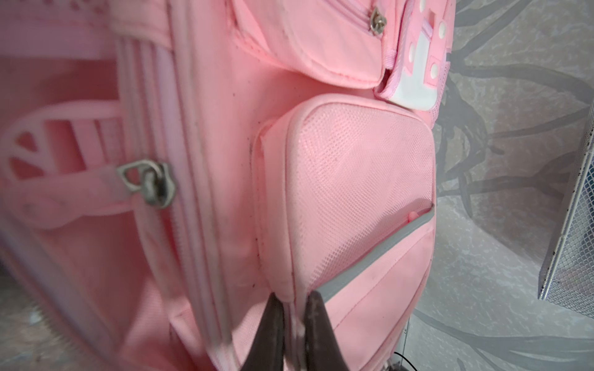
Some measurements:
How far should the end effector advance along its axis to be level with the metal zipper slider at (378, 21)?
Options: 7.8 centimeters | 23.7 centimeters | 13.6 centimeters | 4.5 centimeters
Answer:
7.8 centimeters
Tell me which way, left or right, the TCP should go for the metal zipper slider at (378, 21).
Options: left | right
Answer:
right
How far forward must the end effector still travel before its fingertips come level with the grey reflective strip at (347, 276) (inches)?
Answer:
0.7 inches
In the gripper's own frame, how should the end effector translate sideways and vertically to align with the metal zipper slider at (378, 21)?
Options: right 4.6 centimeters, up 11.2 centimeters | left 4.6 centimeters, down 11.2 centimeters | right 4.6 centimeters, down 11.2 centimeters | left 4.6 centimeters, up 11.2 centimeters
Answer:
right 4.6 centimeters, up 11.2 centimeters
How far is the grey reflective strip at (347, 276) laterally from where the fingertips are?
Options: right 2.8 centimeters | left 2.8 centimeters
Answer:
right 2.8 centimeters
